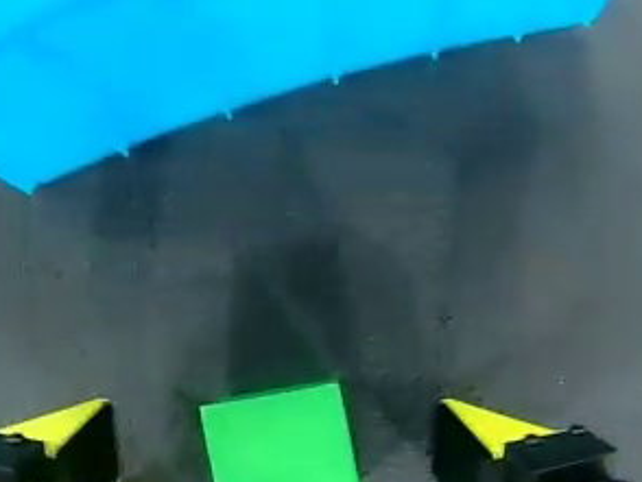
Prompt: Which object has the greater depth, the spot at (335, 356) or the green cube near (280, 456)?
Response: The spot at (335, 356)

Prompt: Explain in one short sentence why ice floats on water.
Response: Ice floats because it is less dense than liquid water.

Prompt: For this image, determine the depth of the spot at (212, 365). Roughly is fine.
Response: About 12 cm

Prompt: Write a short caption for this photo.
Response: Gripper approaching a green block

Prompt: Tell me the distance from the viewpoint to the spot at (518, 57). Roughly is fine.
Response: About 14 cm

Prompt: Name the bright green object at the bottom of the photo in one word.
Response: Block

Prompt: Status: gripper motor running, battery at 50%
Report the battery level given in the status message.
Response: 50%

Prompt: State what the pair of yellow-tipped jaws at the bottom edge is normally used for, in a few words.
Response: Gripping and picking up objects

